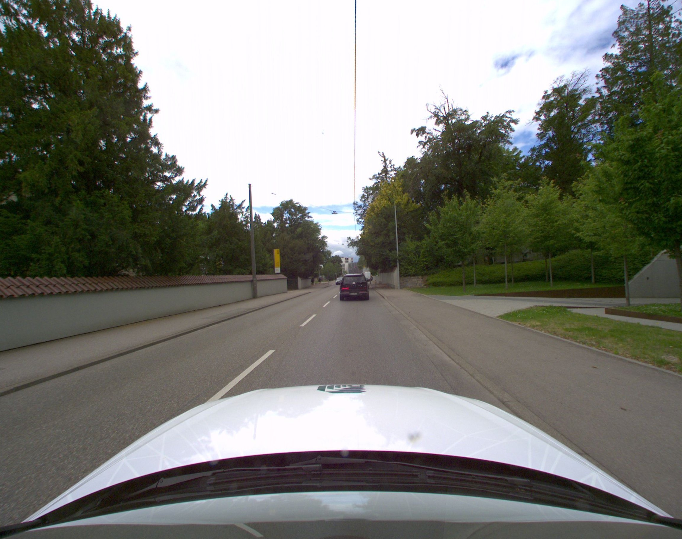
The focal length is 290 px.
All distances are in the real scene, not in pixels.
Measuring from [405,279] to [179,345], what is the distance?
23.9 metres

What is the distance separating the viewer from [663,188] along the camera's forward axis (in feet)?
24.6

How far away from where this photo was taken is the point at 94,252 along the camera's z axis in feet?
33.6

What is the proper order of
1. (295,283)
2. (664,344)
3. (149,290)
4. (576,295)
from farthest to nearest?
(295,283)
(576,295)
(149,290)
(664,344)

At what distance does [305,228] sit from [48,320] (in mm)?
44054

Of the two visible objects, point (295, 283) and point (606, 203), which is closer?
point (606, 203)

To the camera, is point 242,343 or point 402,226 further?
point 402,226

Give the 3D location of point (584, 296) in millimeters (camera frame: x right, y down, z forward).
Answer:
(14486, 1611, 17319)

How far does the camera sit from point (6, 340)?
22.3 feet

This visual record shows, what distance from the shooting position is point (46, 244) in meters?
9.02

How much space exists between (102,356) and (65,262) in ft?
18.2

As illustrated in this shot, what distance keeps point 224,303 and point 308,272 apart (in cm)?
2719

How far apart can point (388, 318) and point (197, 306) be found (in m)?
10.5

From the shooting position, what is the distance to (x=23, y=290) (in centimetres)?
731

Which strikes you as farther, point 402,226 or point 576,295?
point 402,226

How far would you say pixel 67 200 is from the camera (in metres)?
10.4

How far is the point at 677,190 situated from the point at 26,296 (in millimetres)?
16892

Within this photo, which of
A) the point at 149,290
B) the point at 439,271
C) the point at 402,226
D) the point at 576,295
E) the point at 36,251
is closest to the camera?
the point at 36,251

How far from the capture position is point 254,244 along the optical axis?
2332 cm

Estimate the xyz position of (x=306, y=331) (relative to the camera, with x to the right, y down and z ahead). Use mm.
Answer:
(-985, 1754, 8239)

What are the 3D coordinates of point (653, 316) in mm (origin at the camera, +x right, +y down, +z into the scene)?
(8725, 1299, 8130)

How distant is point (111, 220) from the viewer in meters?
9.93

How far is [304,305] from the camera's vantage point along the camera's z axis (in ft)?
56.9
